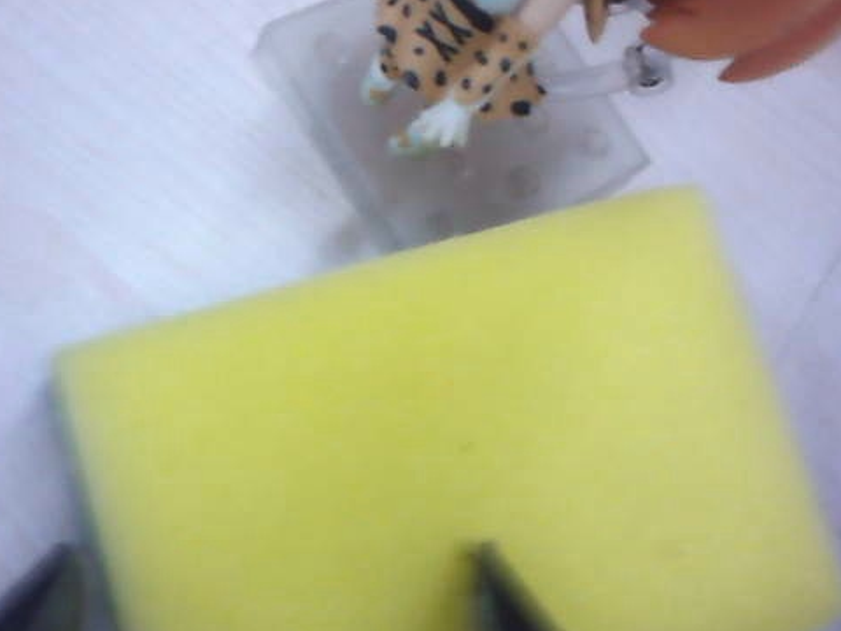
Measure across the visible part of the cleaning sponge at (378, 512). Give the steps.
Physical size ≈ 9.8 cm
Endpoints: (110, 584), (777, 406)
Apparent size = √((777 − 110)² + (584 − 406)²) = 690 px
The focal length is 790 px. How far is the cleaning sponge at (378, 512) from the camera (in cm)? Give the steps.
Depth = focal length × physical size / apparent size = 790 × 9.8 / 690 = 11.2 cm
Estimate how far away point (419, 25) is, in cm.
12.7
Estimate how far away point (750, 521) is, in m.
0.114
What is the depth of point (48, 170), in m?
0.137
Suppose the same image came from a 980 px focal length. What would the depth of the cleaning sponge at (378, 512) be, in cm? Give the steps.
Depth = focal length × physical size / apparent size = 980 × 9.8 / 690 = 13.9 cm
